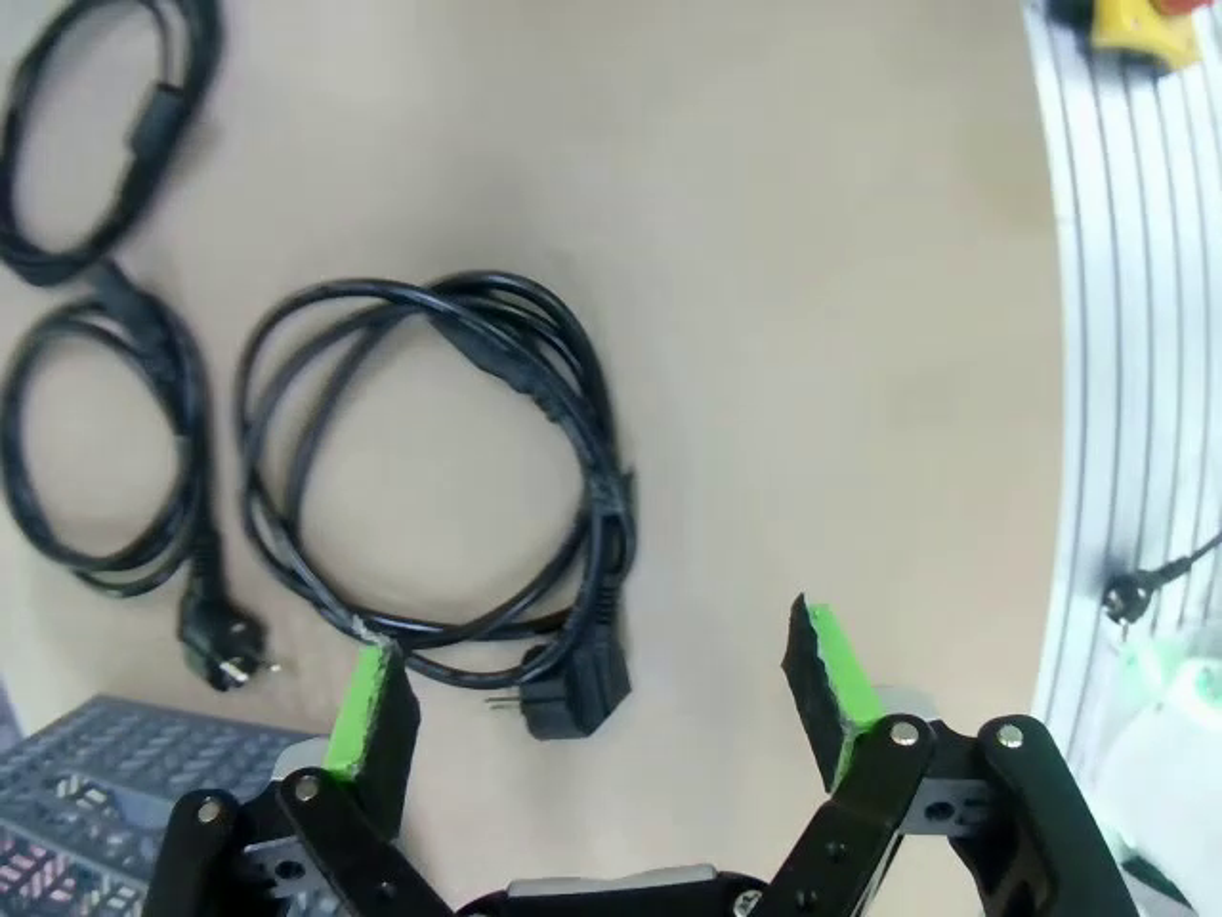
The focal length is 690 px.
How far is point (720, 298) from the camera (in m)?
0.239
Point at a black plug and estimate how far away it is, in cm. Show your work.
Position in the image: (566, 705)
Edges: (531, 731), (622, 653)
Span in pixels = √((622 − 531)² + (731 − 653)²) = 120 px
Actual span ≈ 4.5 cm
Distance = focal length × actual span / span in pixels = 690 × 4.5 / 120 = 25.9 cm
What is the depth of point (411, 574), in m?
0.268
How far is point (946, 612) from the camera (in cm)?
25.6
